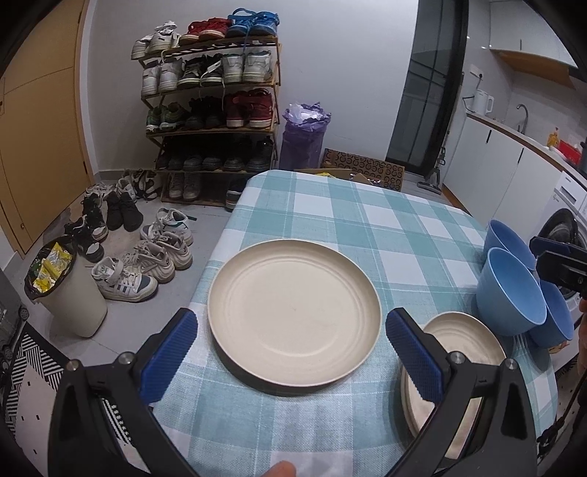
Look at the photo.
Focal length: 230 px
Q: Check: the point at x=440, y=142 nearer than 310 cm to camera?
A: Yes.
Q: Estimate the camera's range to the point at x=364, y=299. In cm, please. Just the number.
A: 26.7
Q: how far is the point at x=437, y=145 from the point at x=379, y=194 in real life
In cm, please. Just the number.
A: 170.9
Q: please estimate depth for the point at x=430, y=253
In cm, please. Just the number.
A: 37.8
